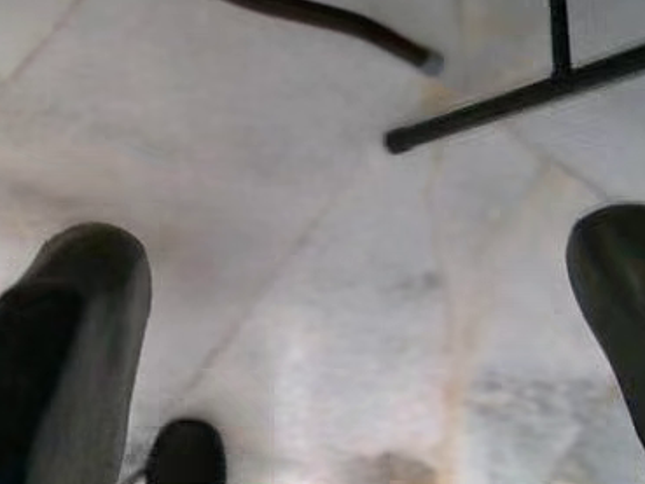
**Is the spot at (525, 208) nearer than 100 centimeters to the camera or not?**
Yes.

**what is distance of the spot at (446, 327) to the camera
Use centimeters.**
66.7 centimeters.

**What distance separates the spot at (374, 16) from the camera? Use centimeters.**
Roughly 69.7 centimeters.

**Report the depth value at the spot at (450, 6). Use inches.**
It's about 27.9 inches away.

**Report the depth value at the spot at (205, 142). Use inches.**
Close to 26.1 inches.

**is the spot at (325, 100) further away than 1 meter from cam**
No.

